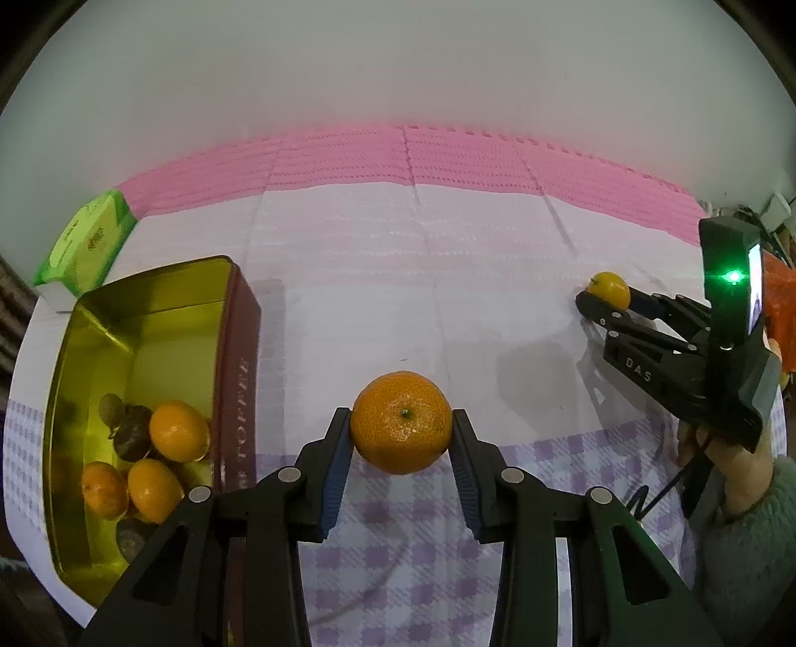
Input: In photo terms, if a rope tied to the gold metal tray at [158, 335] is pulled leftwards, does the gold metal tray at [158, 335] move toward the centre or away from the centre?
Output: Away from the centre.
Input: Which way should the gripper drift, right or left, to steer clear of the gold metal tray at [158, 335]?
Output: Right.
